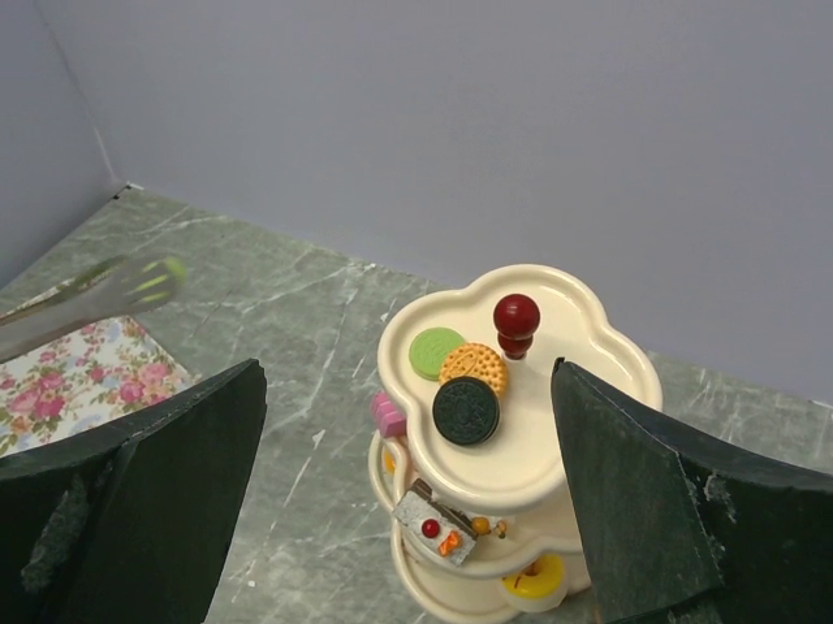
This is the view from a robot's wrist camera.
### The green biscuit at pixel (430,350) is how far from the camera in inches? Digits only.
15.3

### The orange biscuit at pixel (475,360) is how far from the camera in inches? Digits only.
14.1

### How far must I translate sideways so my jaws align with the orange biscuit at pixel (475,360) in inches?
right: 1.5

### Which way, and how far, should the hand shift sideways to be centered on the green biscuit at pixel (430,350) in inches?
right: 0.3

